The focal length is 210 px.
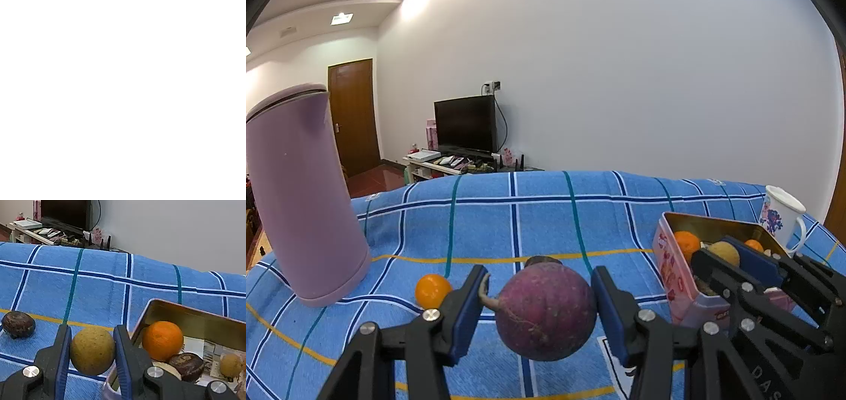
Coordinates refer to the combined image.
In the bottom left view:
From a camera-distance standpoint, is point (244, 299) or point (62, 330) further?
point (244, 299)

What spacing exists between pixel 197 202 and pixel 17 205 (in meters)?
2.760

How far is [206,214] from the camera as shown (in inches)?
44.71

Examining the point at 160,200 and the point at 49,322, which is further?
the point at 160,200

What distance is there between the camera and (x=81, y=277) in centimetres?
30.5

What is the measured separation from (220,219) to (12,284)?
118.2 cm

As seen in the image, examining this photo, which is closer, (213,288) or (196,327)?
(196,327)

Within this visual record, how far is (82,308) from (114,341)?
18.0cm

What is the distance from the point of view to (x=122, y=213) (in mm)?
1539

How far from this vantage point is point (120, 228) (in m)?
1.602

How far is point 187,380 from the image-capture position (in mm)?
183

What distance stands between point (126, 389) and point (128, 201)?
1584 millimetres

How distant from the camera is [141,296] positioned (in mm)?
303

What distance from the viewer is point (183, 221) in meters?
1.252

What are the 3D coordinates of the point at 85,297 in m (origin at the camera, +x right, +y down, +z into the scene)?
(-0.052, -0.003, 0.295)

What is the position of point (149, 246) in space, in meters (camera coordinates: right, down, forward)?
(0.196, -0.378, 1.483)

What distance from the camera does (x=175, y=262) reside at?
1388 mm
